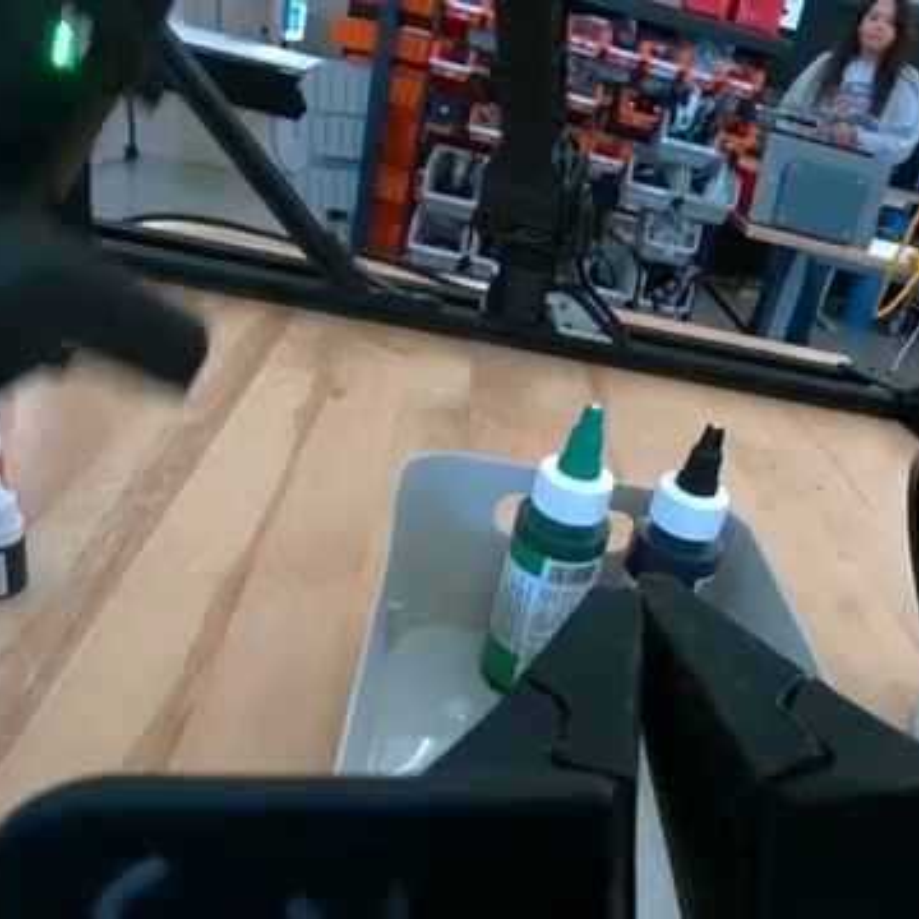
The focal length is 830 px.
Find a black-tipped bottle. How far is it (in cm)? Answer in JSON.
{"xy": [680, 547], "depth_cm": 29.8}
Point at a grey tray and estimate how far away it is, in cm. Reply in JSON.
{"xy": [425, 698], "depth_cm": 31.4}
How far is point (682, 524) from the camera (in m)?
0.296
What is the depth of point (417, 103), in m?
2.274
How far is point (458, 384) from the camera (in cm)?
60.0
